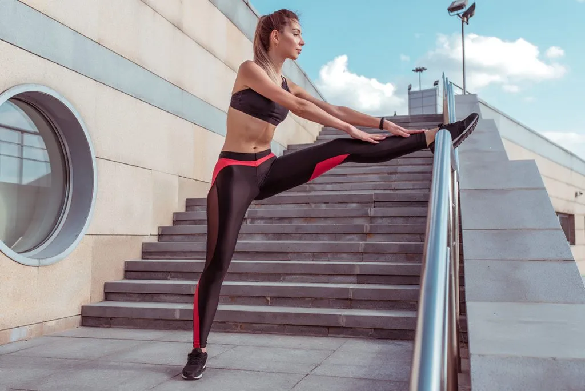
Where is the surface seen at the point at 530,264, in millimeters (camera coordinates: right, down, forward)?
(1631, 472, 3736)

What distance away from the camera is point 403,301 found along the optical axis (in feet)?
16.0

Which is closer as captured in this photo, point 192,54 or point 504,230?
point 504,230

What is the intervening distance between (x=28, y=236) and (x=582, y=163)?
19.5m

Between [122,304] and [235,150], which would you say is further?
[122,304]

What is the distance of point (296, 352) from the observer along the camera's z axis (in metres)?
4.02

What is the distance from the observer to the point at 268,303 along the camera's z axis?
5.18 metres

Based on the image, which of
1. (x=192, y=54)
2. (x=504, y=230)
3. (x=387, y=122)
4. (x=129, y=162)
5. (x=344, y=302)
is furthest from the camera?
(x=192, y=54)

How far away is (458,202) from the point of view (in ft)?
16.8

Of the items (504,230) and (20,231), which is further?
(20,231)

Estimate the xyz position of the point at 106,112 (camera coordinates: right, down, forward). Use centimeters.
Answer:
(-201, -89, 591)

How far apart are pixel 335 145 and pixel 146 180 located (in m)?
3.98

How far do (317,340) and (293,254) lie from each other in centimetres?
153

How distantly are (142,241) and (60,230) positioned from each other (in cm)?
133

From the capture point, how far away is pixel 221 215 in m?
3.35

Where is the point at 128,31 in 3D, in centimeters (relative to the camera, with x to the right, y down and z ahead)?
(-193, -193, 642)

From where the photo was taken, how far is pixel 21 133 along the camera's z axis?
5031 mm

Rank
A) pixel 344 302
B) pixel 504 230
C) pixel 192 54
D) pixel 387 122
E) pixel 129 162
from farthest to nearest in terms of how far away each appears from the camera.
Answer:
1. pixel 192 54
2. pixel 129 162
3. pixel 344 302
4. pixel 504 230
5. pixel 387 122

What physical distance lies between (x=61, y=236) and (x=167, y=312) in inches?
52.1

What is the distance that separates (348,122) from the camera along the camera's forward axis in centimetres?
388

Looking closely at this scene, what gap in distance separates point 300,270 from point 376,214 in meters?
1.41

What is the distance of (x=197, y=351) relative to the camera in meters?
3.38

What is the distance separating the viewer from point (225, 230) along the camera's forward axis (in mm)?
3354
